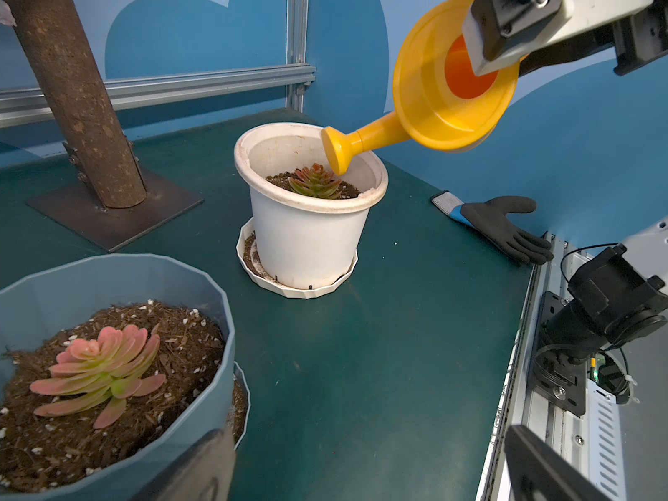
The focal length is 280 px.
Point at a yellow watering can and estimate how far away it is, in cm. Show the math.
Position in the image: (451, 105)
Edge pixels: (393, 78), (471, 147)
Size in pixels = √((471 - 393)² + (147 - 78)²) = 104 px
Real size ≈ 8.2 cm
Depth = focal length · real size / size in pixels = 280 · 8.2 / 104 = 22.1 cm
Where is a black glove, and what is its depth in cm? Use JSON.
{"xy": [521, 246], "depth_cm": 52.3}
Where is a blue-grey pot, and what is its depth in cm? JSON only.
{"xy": [51, 301], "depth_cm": 17.8}
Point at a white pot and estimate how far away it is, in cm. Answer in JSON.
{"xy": [307, 228], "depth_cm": 28.4}
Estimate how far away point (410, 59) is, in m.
0.218
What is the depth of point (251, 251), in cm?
37.7
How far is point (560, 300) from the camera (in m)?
0.477
